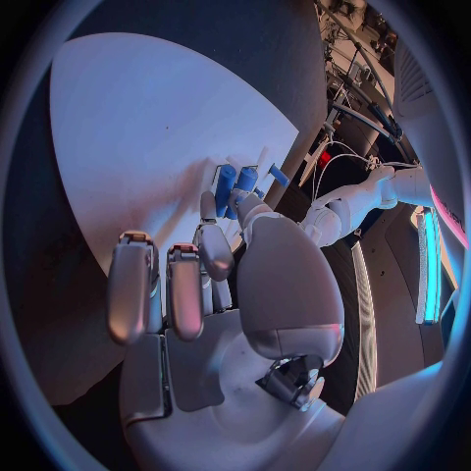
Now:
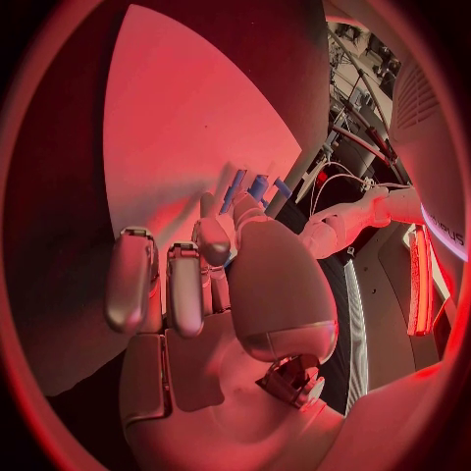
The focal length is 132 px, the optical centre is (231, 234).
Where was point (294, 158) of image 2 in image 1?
[291, 141]
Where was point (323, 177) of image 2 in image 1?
[326, 157]
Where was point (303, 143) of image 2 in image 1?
[300, 124]
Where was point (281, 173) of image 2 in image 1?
[276, 159]
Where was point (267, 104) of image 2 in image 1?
[245, 86]
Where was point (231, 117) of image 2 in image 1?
[197, 110]
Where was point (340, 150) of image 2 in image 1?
[342, 128]
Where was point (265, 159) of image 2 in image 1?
[254, 147]
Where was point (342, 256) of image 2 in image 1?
[349, 239]
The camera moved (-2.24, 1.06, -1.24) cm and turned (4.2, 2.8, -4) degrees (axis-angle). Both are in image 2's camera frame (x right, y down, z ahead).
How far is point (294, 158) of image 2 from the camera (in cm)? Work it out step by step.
Match in image 1: (291, 141)
Lens distortion: too large to triangulate
Depth ≈ 29.4 cm
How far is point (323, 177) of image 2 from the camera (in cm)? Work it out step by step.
Match in image 1: (326, 157)
Lens distortion: too large to triangulate
Depth ≈ 147.3 cm
